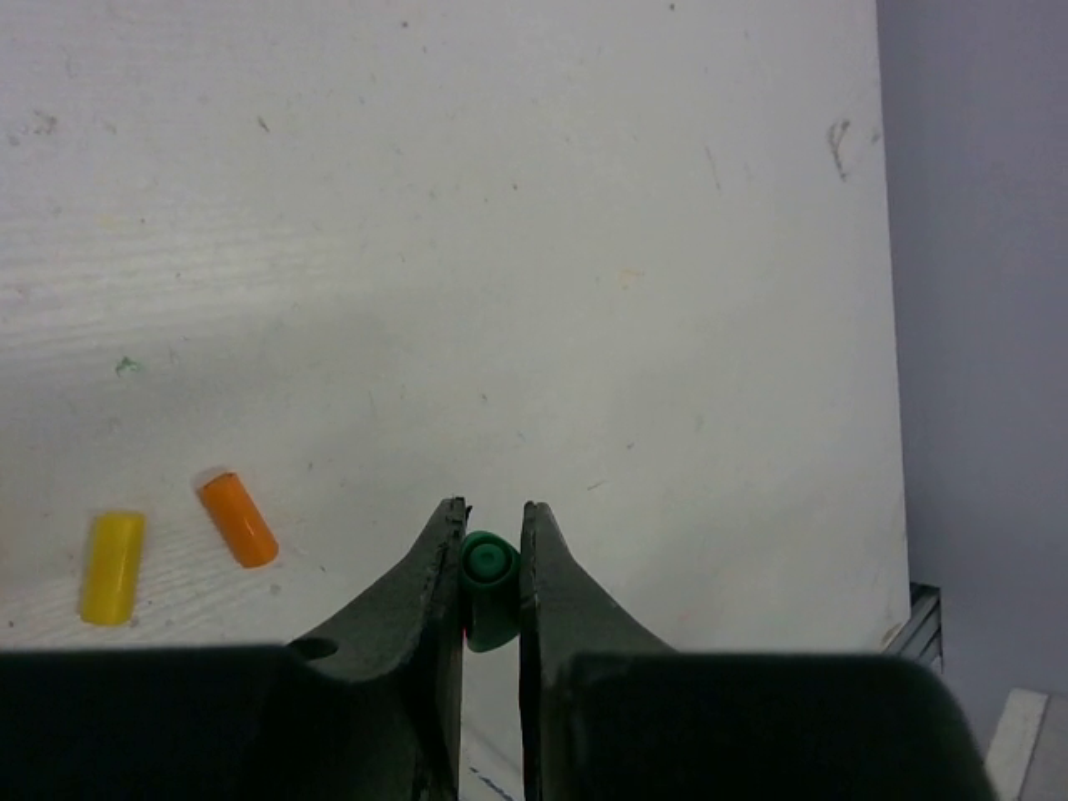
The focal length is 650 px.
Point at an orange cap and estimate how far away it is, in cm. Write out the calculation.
Position in the image: (239, 521)
Edge pixels: (213, 478), (265, 564)
Size in the image = √((265 - 213)² + (564 - 478)²) = 100 px
True size ≈ 3.2 cm
Distance from the camera = focal length · true size / size in the image = 650 · 3.2 / 100 = 20.8 cm
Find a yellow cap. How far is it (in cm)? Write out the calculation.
Position in the image: (109, 593)
Edge pixels: (104, 625), (121, 511)
Size in the image = √((121 - 104)² + (625 - 511)²) = 115 px
True size ≈ 3.2 cm
Distance from the camera = focal length · true size / size in the image = 650 · 3.2 / 115 = 18.1 cm
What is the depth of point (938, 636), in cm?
67.1
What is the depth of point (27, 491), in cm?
17.5
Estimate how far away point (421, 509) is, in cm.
25.9
